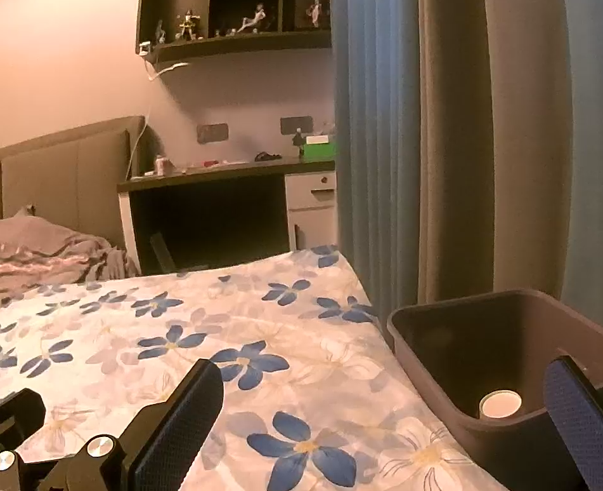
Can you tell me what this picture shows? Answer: It shows a bedroom with a flower-patterned bed, a desk under a shelf of figurines, long curtains and an open bin, with gripper fingers in the foreground.
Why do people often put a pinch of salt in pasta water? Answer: It seasons the pasta as it cooks.
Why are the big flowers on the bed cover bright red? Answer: They aren't red; the boldest flowers on the cover are blue.
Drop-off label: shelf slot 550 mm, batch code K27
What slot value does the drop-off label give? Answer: 550 mm
Depth check: is the bedspread at (256, 412) in front of the bin at (516, 322) from the camera's point of view? Answer: yes
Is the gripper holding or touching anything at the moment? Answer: It doesn't appear to be holding anything.
